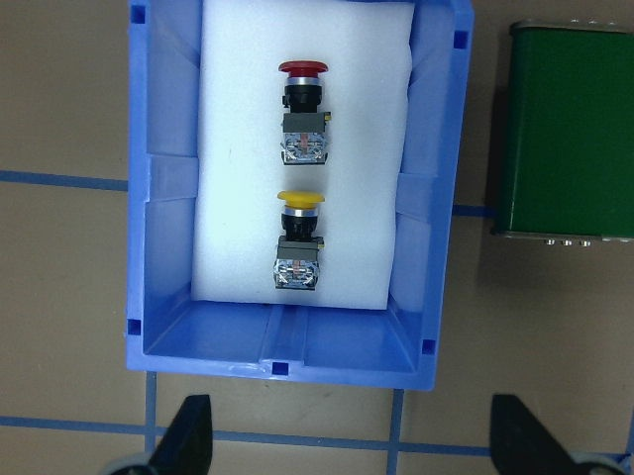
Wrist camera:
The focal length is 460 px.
Query: How deep is the white foam near (250, 35) relative to the fingertips, in the gripper's pointing direction? Measure in inches. Roughly is fine. Return JSON.
Result: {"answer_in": 9}
Query: how much to nudge the hand left or right for the white foam near (250, 35)
Measure in inches. Roughly is fine. Return JSON. Count right as positive.
Result: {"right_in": -3}
Query: My hand camera: how far up or down to the white foam near (250, 35) from my aim? Measure in inches. Roughly is fine. Return JSON. Use signs: + is up.
Result: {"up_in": 8}
